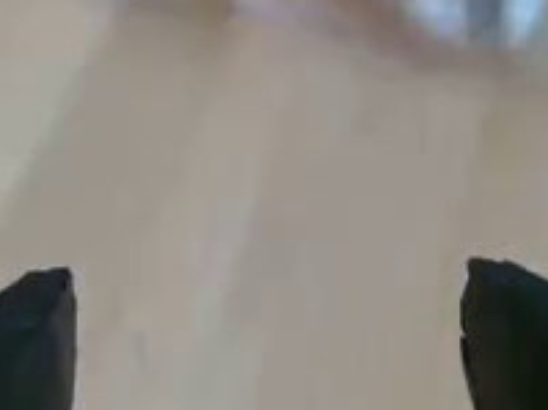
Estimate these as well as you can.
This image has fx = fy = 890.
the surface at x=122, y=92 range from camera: 32.1 cm
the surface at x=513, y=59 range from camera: 36.9 cm
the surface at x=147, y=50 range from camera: 33.2 cm
